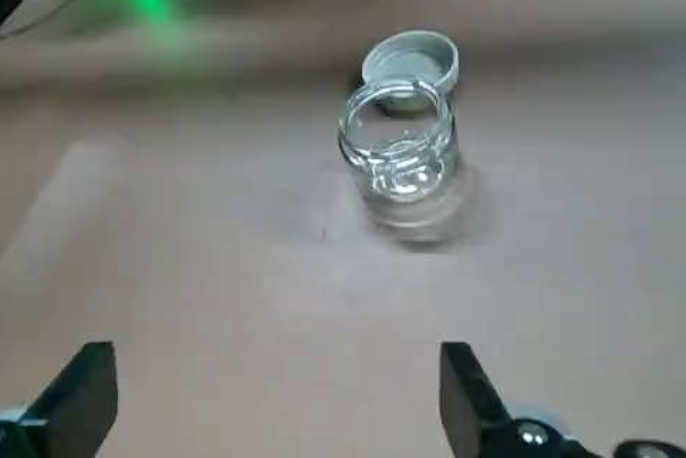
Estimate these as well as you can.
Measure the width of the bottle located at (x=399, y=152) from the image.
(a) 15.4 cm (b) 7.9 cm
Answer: b
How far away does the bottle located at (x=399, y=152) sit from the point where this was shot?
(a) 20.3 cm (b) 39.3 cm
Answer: b
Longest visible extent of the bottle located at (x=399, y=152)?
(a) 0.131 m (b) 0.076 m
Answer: a
